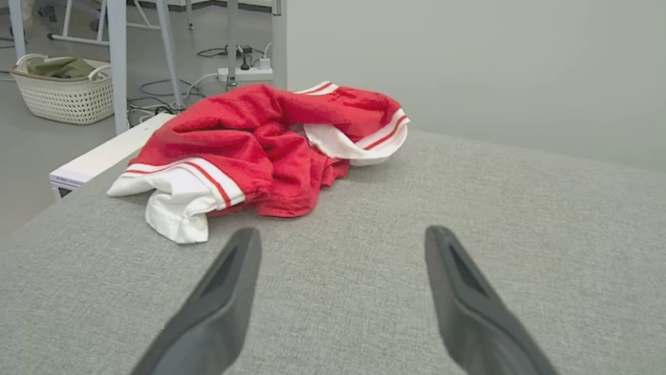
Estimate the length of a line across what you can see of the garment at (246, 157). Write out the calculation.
Physical size: about 27.0 cm
Opposite edges: (109, 194), (406, 115)
Size in pixels = sqrt((406 - 109)^2 + (194 - 115)^2) = 307 px
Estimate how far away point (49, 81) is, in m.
1.228
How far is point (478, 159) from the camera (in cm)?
43.5
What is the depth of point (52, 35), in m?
2.187
